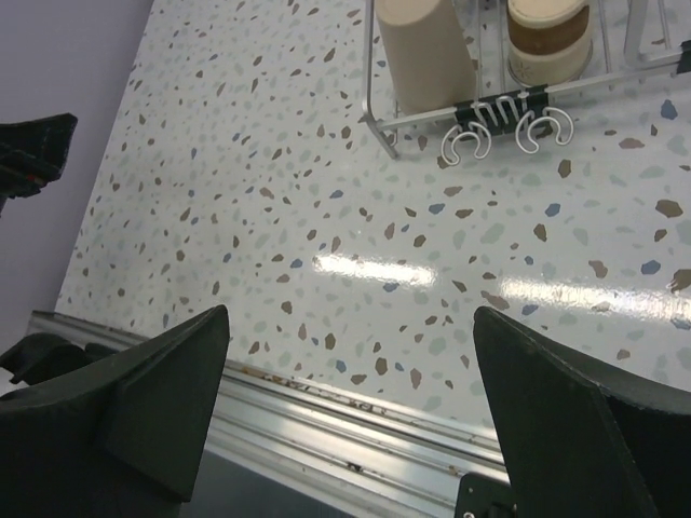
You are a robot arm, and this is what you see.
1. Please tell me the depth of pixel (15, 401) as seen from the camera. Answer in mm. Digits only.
69
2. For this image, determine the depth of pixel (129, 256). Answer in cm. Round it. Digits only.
71
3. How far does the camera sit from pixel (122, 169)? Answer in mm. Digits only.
776
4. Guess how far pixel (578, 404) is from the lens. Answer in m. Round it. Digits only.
0.08
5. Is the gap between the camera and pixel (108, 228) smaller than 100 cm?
Yes.
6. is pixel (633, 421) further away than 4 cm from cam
Yes.
